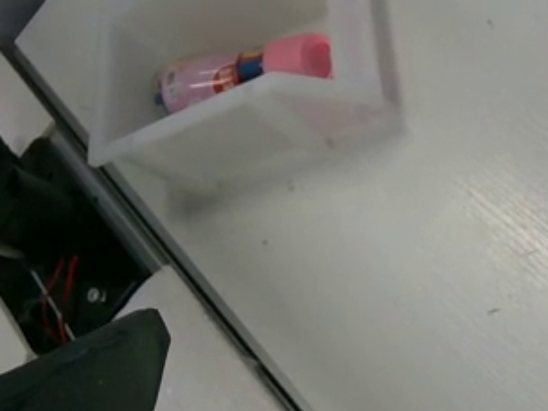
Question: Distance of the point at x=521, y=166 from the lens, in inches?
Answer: Around 14.5 inches.

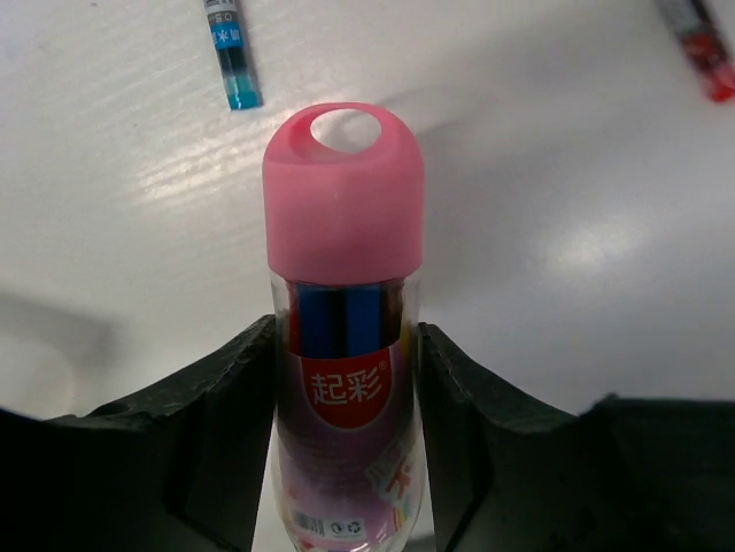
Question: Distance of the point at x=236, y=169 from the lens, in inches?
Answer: Around 6.5 inches.

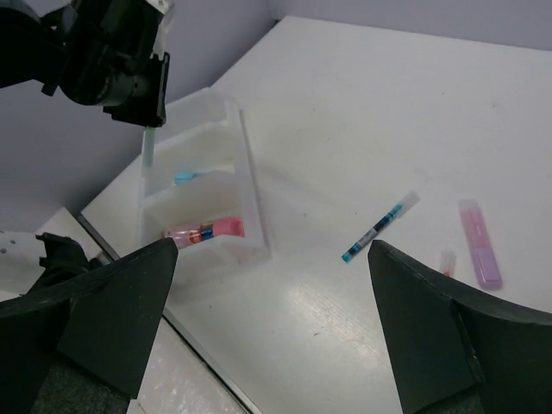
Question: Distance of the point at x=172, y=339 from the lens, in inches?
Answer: Around 18.6 inches.

